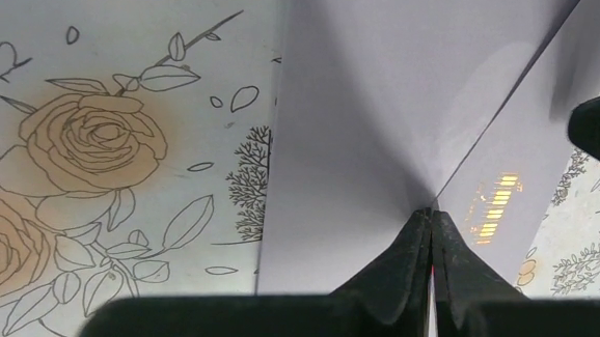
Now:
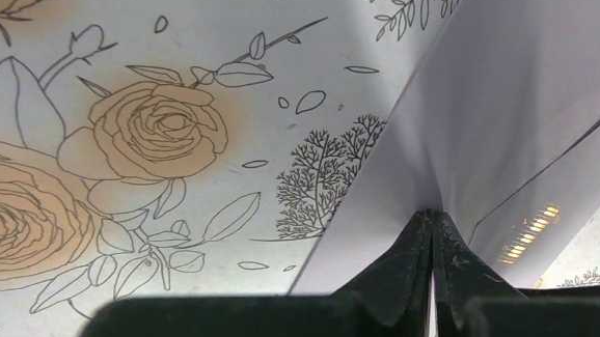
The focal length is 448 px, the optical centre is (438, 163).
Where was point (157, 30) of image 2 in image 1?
[69, 41]
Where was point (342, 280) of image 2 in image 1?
[321, 278]
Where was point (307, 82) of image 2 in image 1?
[236, 78]
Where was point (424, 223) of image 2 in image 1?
on the gripper
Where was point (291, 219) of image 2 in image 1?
[250, 219]
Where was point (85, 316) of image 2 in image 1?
[60, 335]
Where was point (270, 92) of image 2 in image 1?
[200, 93]
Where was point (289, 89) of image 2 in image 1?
[218, 88]
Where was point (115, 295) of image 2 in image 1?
[85, 310]
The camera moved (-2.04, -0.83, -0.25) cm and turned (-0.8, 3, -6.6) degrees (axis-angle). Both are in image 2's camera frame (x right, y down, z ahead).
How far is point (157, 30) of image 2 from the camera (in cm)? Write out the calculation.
In image 1: (69, 41)
Lens distortion: small
Without the rotation = (69, 41) rotated by (0.8, -3, 6.6) degrees = (44, -17)
Disparity in x = 44 - 157 = -113 px
Pixels from centre = 44 - 438 = -394 px
Depth = (focal length * move right - pixels from centre * move ahead) / disparity = (448 * (-2.04) - (-394) * (-0.25)) / (-113) = (-913.92 - 98.5) / (-113) = -1012.42 / (-113) = 9.0 cm
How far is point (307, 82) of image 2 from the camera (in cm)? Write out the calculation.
In image 1: (236, 78)
Lens distortion: small
Without the rotation = (236, 78) rotated by (0.8, -3, 6.6) degrees = (218, 45)
Disparity in x = 218 - 307 = -89 px
Pixels from centre = 218 - 438 = -220 px
Depth = (focal length * move right - pixels from centre * move ahead) / disparity = (448 * (-2.04) - (-220) * (-0.25)) / (-89) = (-913.92 - 55) / (-89) = -968.92 / (-89) = 10.9 cm
